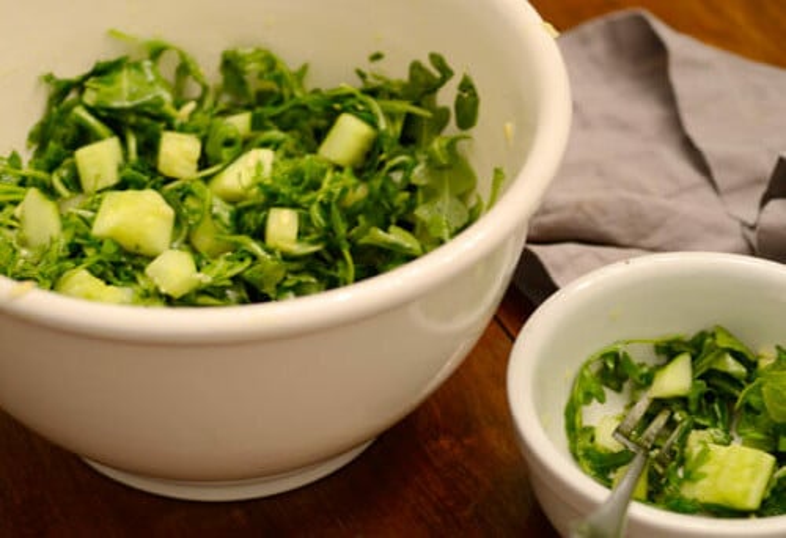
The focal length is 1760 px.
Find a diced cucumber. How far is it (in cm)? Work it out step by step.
Pixel: (728, 475)
Endpoints: (687, 475), (771, 475)
Apparent size = 771 - 687 = 84 px
Real size ≈ 2.9 cm
Depth = focal length × real size / apparent size = 1760 × 2.9 / 84 = 60.8 cm
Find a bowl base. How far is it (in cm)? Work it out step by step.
Pixel: (230, 486)
Endpoints: (88, 464), (371, 442)
Apparent size = √((371 - 88)² + (464 - 442)²) = 284 px
Real size ≈ 10.2 cm
Depth = focal length × real size / apparent size = 1760 × 10.2 / 284 = 63.2 cm
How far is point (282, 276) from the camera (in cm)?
66.0
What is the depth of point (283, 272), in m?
0.661
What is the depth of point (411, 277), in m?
0.551
